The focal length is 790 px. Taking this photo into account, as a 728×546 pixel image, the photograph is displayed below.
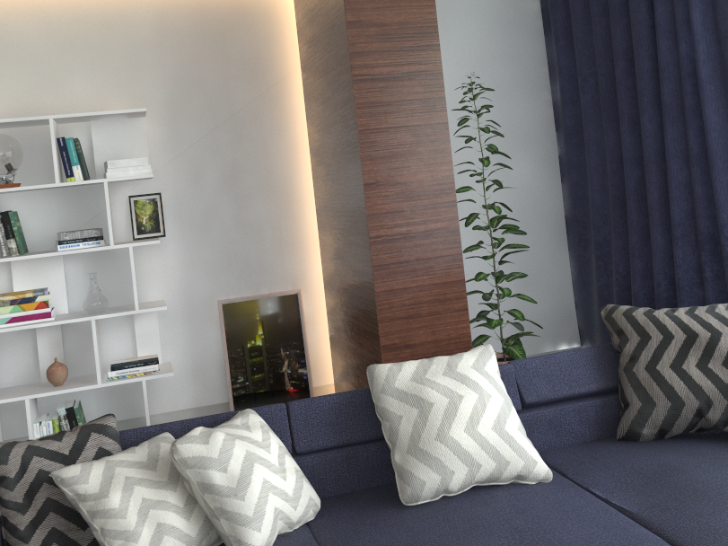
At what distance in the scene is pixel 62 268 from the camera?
14.4 feet

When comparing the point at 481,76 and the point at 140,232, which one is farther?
the point at 481,76

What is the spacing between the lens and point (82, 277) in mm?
4448

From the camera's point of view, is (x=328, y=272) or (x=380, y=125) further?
(x=328, y=272)

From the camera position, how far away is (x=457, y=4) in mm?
4815

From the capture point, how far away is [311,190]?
478 centimetres

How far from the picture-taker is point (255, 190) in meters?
4.68

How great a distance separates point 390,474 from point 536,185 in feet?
9.25

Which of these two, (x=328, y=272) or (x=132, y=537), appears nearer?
(x=132, y=537)

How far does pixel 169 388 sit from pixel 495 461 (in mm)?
2601

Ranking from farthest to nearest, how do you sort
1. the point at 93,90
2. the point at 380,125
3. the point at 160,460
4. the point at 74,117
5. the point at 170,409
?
the point at 170,409 > the point at 93,90 > the point at 74,117 > the point at 380,125 > the point at 160,460

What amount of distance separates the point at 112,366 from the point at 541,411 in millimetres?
2423

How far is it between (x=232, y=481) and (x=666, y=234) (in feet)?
9.37

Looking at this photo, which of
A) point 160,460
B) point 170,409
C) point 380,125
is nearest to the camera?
point 160,460

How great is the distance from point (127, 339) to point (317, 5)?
84.9 inches

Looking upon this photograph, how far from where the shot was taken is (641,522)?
230 cm

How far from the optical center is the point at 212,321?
4678 millimetres

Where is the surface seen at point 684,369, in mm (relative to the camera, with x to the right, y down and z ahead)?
(1091, 322, 2805)

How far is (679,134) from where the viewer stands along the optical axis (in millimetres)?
3974

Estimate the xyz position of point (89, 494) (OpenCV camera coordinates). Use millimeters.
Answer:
(-740, 591, 2196)

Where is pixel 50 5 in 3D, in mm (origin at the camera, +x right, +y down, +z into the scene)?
(-1764, -1494, 4261)

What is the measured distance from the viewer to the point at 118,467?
7.47 ft

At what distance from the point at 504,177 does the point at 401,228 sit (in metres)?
1.51
